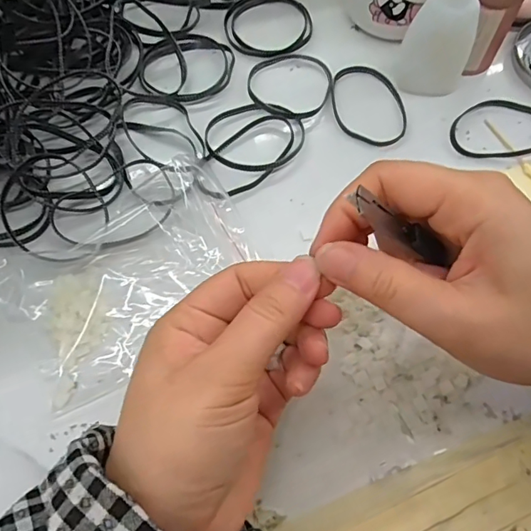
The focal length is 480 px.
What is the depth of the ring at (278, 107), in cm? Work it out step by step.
Edges: (247, 87), (333, 87)
True size ~ 5.9 cm
Apparent size = 333 - 247 = 86 px
Distance from the camera = focal length * true size / apparent size = 480 * 5.9 / 86 = 32.9 cm
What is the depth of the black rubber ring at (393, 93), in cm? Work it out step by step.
Edges: (369, 67), (369, 145)
True size ~ 5.3 cm
Apparent size = 145 - 67 = 78 px
Distance from the camera = focal length * true size / apparent size = 480 * 5.3 / 78 = 32.6 cm
